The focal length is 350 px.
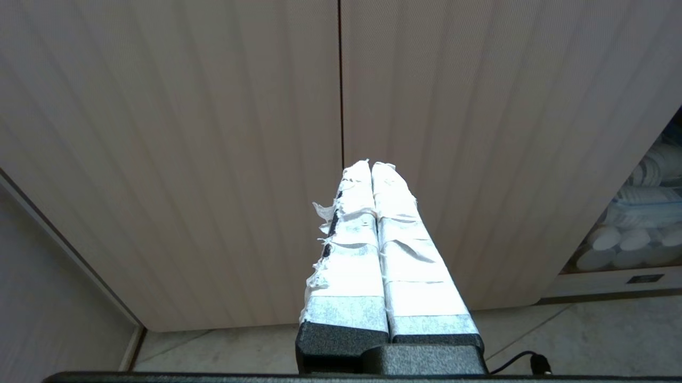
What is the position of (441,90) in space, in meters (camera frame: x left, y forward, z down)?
(-0.112, 0.380, -0.115)

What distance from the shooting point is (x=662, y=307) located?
0.80 meters

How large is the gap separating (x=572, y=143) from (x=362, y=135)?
0.903 feet

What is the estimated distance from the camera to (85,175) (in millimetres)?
438

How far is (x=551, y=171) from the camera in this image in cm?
47.6

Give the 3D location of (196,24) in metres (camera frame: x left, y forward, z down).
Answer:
(0.129, 0.317, -0.157)

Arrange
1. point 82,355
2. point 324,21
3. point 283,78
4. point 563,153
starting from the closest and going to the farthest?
point 324,21 < point 283,78 < point 563,153 < point 82,355

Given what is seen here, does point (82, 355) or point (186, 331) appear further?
point (186, 331)

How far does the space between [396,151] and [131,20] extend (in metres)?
0.30

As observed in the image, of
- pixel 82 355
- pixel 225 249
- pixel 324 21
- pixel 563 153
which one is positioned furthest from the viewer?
pixel 82 355

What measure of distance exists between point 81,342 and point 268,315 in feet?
1.08

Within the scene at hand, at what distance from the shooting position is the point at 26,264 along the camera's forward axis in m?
0.53

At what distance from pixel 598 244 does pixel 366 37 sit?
27.10 inches

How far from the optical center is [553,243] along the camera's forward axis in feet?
1.96

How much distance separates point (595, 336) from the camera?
2.474ft

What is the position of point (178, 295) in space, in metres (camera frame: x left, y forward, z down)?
(0.298, 0.647, 0.186)

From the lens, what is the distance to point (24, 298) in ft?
1.70

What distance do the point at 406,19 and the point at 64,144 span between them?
1.331ft

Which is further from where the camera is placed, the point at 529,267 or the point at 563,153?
the point at 529,267

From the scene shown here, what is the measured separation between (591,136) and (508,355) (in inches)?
20.22

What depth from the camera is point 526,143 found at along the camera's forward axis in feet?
1.44

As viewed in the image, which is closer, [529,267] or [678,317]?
[529,267]

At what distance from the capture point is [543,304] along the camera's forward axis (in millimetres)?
811
